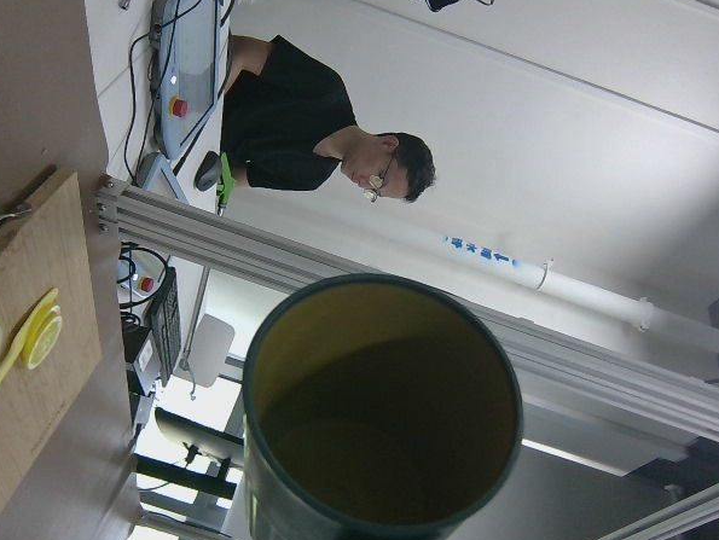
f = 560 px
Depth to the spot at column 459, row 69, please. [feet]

8.1 feet

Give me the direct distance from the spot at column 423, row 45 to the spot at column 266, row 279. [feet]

6.8 feet

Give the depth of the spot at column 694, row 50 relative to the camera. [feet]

7.4 feet

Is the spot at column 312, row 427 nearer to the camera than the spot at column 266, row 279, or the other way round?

the spot at column 312, row 427

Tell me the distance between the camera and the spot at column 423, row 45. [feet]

8.0 feet

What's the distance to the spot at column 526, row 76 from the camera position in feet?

8.0 feet

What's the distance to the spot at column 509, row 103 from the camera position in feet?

8.4 feet

